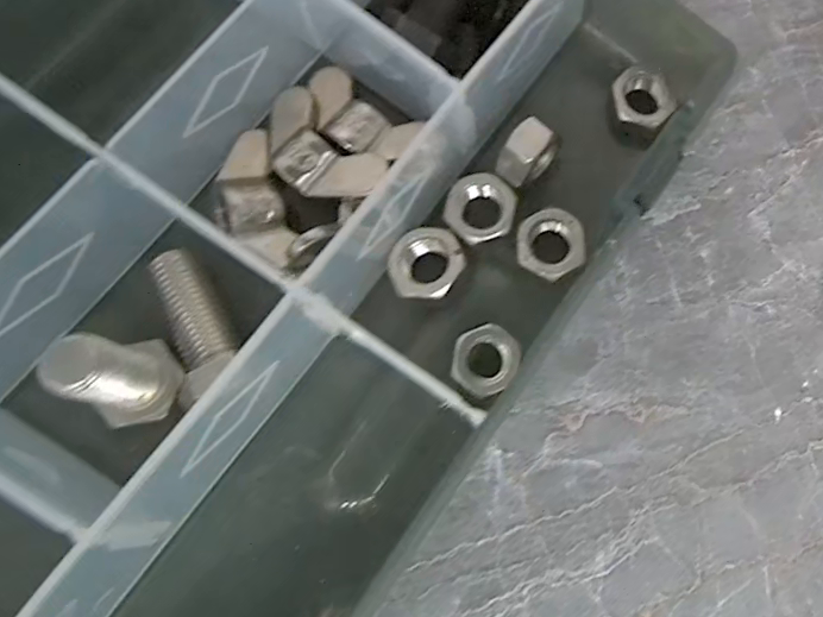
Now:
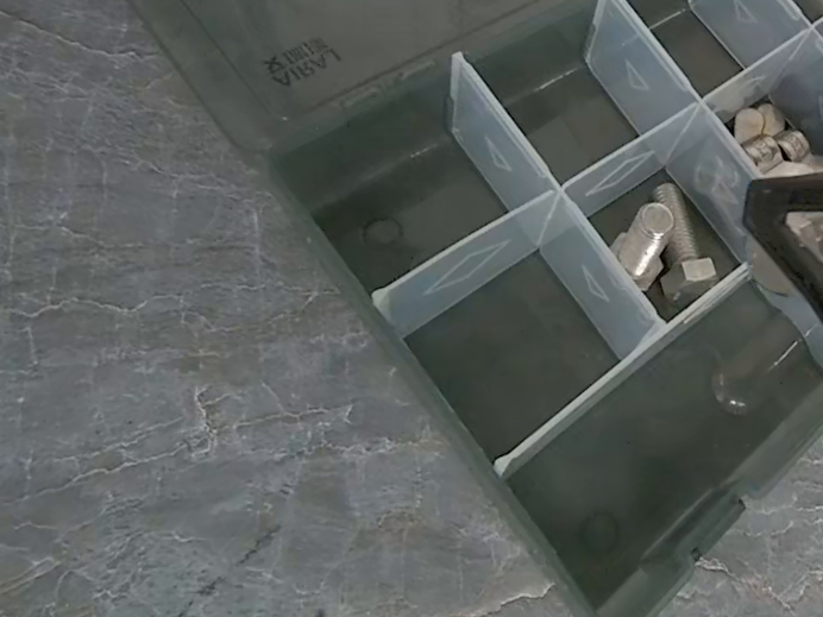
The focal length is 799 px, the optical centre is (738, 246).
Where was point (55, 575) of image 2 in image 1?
out of view
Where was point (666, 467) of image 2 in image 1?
out of view
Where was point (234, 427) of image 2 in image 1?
out of view
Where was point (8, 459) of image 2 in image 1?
out of view
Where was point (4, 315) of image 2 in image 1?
out of view
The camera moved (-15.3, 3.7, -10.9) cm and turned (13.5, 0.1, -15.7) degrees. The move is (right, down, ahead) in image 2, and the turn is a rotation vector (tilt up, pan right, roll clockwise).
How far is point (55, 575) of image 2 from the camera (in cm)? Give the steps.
In image 1: out of view, so can't triangulate
Estimated depth ≈ 25.0 cm
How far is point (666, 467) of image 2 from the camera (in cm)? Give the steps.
In image 1: out of view, so can't triangulate
Estimated depth ≈ 32.8 cm
